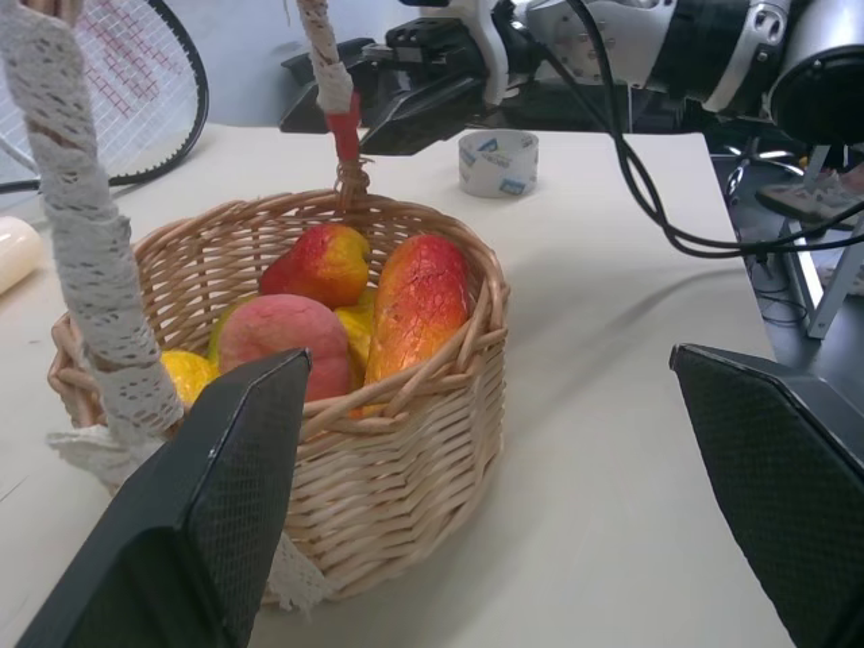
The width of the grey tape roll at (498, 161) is 0.08 meters.
